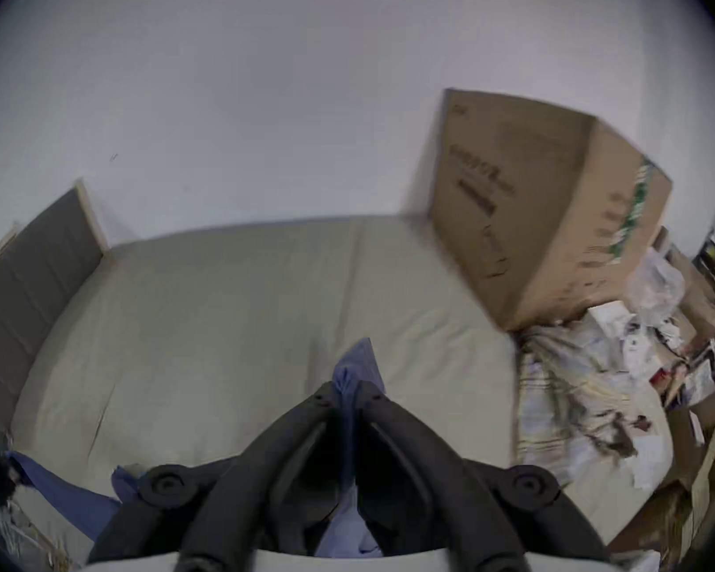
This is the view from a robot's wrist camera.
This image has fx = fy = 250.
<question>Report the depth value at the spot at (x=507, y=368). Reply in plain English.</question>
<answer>Looking through the camera, the spot at (x=507, y=368) is about 18.2 in away.</answer>
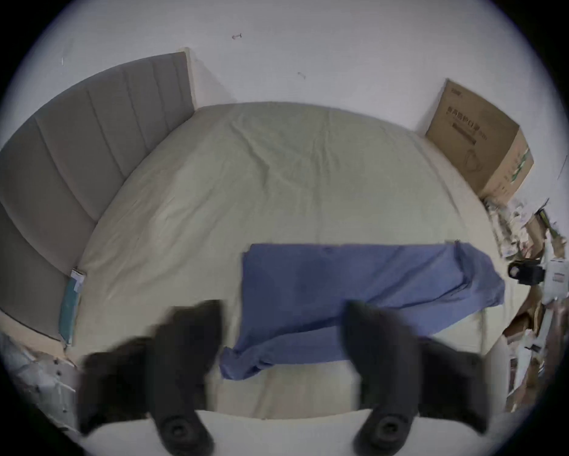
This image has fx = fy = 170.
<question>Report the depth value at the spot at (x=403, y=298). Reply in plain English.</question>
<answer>Looking through the camera, the spot at (x=403, y=298) is about 8.8 in away.</answer>
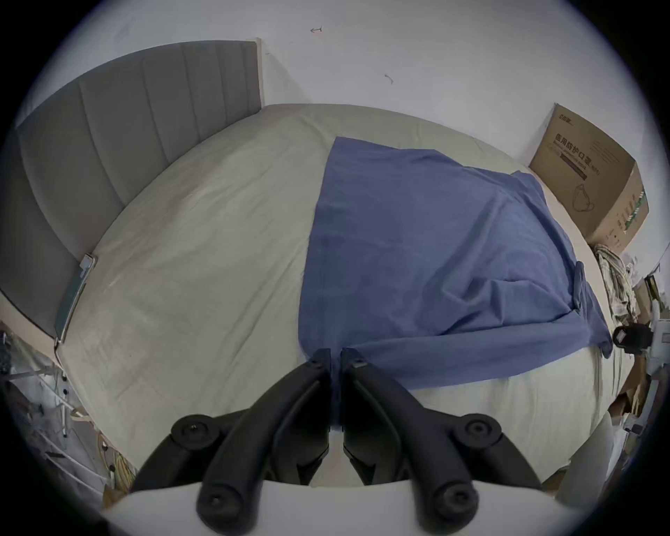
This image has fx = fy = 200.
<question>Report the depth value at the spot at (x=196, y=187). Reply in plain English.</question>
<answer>Looking through the camera, the spot at (x=196, y=187) is about 10.4 in away.</answer>
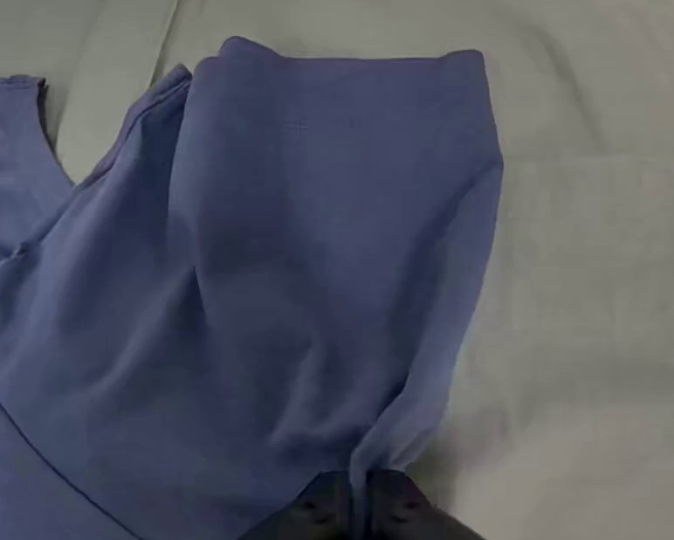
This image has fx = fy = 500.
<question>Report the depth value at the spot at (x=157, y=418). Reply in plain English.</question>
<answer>Looking through the camera, the spot at (x=157, y=418) is about 5.4 in away.</answer>
